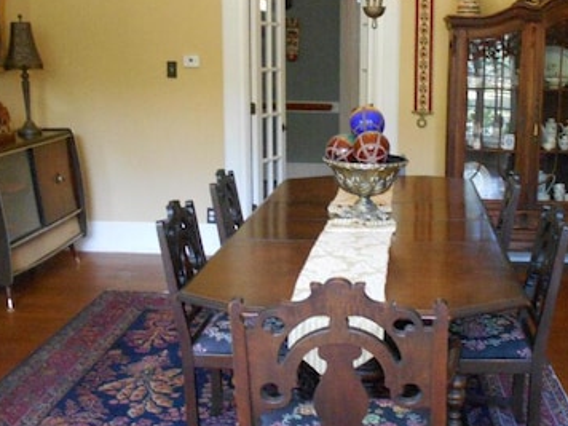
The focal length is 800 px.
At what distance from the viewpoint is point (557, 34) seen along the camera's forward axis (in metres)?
4.73

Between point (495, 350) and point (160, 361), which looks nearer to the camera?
point (495, 350)

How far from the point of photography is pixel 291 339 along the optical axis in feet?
7.97

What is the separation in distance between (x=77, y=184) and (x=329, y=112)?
12.8 feet

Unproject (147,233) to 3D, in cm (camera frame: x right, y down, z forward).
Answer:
(-92, 14, 556)

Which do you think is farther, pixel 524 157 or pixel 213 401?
pixel 524 157

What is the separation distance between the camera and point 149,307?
442 centimetres

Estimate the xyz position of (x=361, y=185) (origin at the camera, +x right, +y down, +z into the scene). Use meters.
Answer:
(0.28, -0.10, 2.90)

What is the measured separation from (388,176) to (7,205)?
2437mm

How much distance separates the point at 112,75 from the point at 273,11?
3.85ft

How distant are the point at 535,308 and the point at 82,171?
3.67 meters

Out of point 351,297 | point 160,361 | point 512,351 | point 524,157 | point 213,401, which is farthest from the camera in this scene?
point 524,157

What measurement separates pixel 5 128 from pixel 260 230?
253cm

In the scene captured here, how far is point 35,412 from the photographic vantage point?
319cm

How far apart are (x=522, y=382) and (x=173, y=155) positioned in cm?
311

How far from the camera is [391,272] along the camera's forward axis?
2425mm

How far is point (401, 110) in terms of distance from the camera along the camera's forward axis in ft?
17.0

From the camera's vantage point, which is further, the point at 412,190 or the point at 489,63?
the point at 489,63

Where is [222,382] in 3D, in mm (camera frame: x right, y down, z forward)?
(-241, 671, 3234)

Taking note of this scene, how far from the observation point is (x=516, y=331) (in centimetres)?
263

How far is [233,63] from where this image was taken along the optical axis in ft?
17.2

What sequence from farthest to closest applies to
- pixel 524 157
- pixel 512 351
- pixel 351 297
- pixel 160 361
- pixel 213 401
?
1. pixel 524 157
2. pixel 160 361
3. pixel 213 401
4. pixel 512 351
5. pixel 351 297

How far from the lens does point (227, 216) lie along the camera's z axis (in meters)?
3.25
